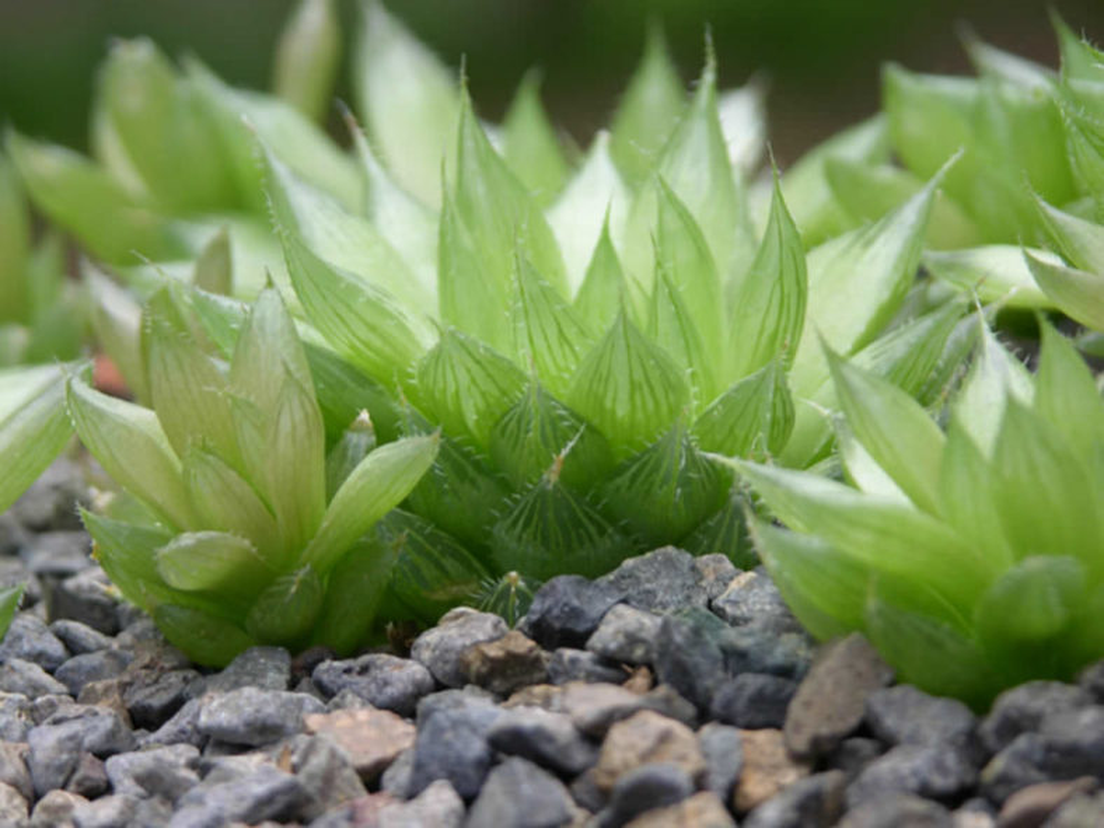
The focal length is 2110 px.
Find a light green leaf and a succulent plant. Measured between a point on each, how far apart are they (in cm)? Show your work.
Light green leaf: pixel (873, 528), depth ≈ 15.7 cm
Succulent plant: pixel (954, 524), depth ≈ 16.0 cm
Offset across the image ≈ 0.7 cm
Depth offset = 16.0 − 15.7 = 0.3 cm
Straight-line distance = √(offset across the image² + depth offset²) = √(0.7² + 0.3²) = 0.8 cm
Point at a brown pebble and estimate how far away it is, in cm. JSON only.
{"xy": [834, 695], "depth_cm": 15.6}
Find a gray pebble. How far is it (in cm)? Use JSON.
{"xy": [915, 774], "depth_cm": 14.7}
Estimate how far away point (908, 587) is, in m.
0.16
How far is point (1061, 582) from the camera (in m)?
0.15
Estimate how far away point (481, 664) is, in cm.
17.0
